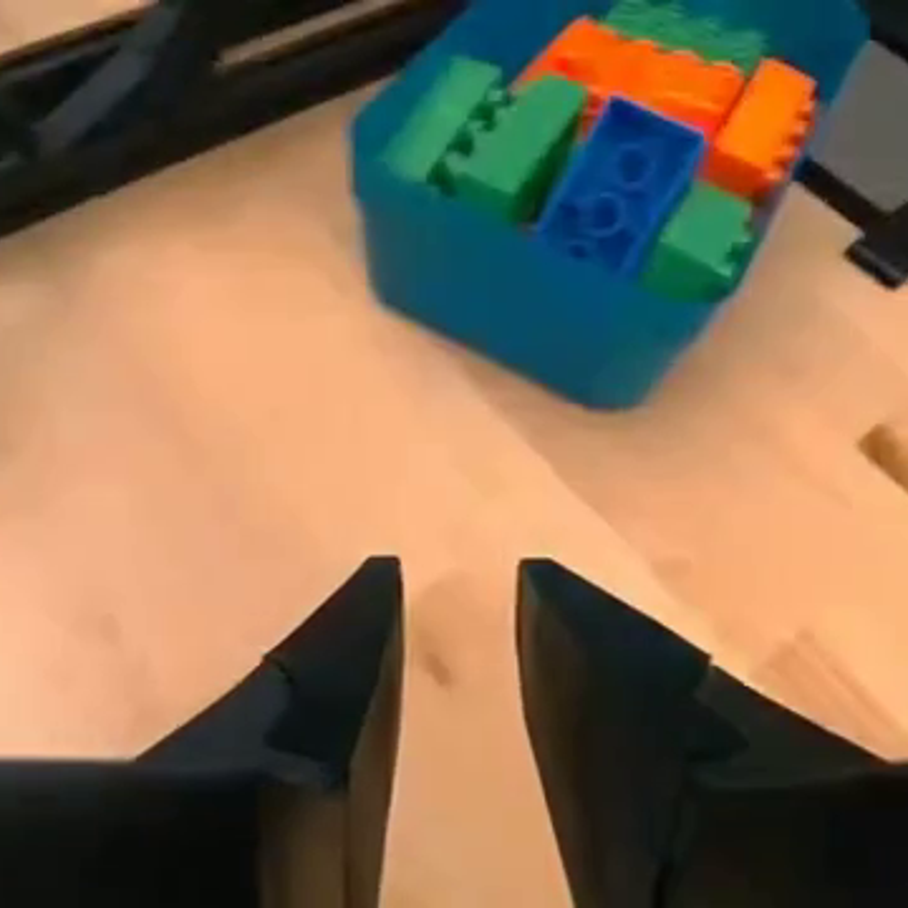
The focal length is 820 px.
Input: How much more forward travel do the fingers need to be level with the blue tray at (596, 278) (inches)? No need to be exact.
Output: ~5 in.
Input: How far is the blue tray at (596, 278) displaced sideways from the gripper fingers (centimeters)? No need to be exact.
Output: 5 cm right.
